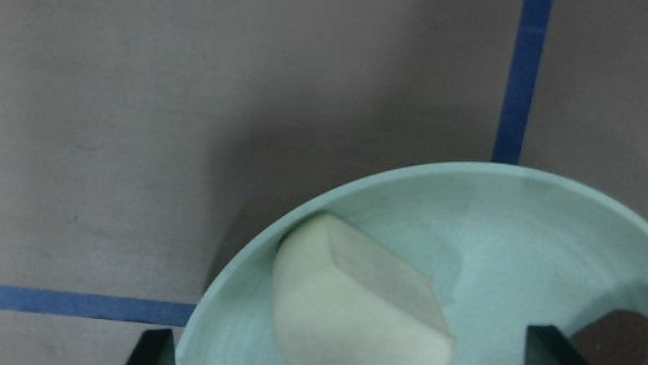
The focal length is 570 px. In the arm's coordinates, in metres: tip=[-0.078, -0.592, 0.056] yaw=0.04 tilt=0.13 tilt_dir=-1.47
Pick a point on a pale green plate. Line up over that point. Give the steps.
Pale green plate: at (519, 247)
Spot straight below the gripper: (341, 314)
Offset right in the image ≈ 0.068 m
Offset up in the image ≈ 0.002 m
Image right, in the arm's axes = (cos(yaw), sin(yaw)) = (cos(0.04), sin(0.04)) = (0.999, 0.040)
Image up, in the arm's axes = (-sin(yaw), cos(yaw)) = (-0.040, 0.999)
Move = offset right × image right + offset up × image up = 0.068 × (0.999, 0.040) + 0.002 × (-0.040, 0.999) = (0.068, 0.005) m
Target = tip + move = (-0.078, -0.592) + (0.068, 0.005) = (-0.010, -0.587) m
Distance to move = √(0.068² + 0.005²) = 0.068 m
Lined up already (within 0.02 m)? 0.068 ≥ 0.02, so no
